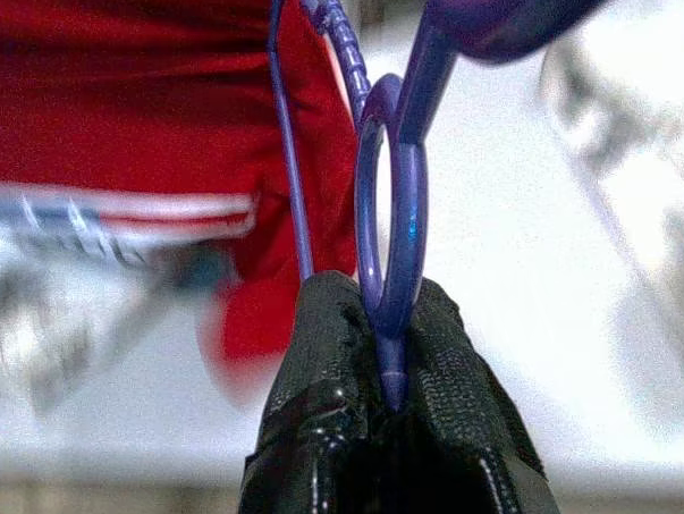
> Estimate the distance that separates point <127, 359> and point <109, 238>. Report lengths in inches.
About 5.0 inches.
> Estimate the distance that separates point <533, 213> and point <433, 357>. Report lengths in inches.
About 11.4 inches.
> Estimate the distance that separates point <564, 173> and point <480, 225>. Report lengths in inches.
About 3.1 inches.
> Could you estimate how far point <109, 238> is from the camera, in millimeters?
About 251 millimeters.
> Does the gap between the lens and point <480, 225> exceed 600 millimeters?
No.
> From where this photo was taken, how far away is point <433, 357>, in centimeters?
About 6.6 centimeters.
